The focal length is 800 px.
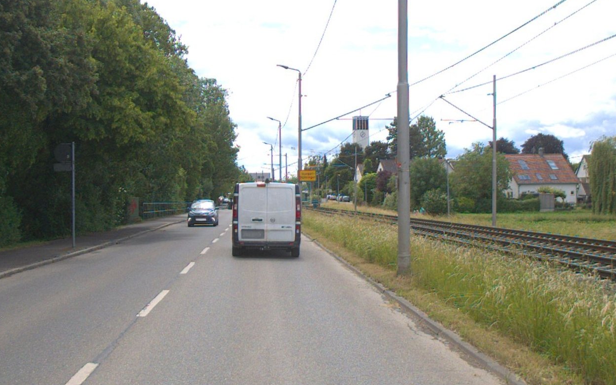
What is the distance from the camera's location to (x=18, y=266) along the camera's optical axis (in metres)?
18.3

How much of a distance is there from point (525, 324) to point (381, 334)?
1.70 meters

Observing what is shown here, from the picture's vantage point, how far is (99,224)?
123 ft

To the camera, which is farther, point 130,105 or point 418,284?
point 130,105

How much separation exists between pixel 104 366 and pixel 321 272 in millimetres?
10282

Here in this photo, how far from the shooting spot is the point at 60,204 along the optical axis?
3412cm

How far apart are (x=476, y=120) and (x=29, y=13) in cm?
3176

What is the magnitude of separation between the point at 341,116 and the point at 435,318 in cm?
3661

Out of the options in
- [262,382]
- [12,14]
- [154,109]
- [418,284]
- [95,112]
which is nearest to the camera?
[262,382]

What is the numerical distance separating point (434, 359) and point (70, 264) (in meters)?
13.9

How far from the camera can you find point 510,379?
710 cm

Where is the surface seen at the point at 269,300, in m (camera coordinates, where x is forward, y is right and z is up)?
(12.38, -0.60, -1.59)

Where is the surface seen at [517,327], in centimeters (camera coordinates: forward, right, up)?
(872, 226, -139)

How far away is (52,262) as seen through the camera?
20019 millimetres

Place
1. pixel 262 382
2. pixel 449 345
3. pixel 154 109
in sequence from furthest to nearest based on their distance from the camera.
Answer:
pixel 154 109 → pixel 449 345 → pixel 262 382

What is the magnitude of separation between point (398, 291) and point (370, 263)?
572 centimetres

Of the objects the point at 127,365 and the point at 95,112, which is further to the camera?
the point at 95,112

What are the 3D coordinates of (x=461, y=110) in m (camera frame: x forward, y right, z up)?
(47.53, 9.00, 4.64)

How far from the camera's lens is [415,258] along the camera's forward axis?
14.2 m

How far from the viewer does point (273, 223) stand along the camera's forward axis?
2045cm

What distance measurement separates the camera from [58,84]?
21.8m

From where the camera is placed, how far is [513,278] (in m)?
9.23

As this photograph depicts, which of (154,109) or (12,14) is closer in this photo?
(12,14)
